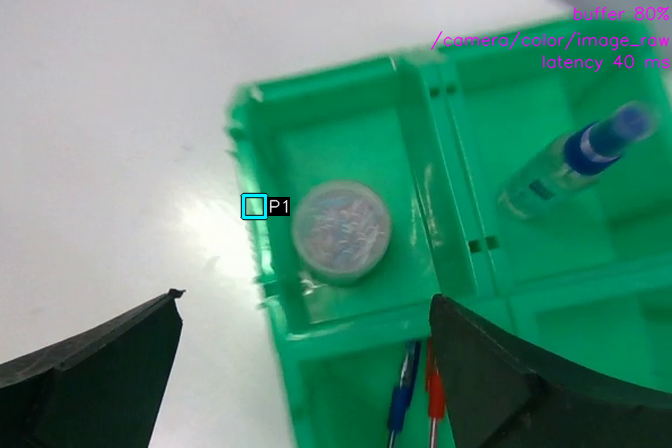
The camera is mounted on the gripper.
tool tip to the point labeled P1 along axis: 9.0 cm
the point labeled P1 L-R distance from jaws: Left by 3.0 cm
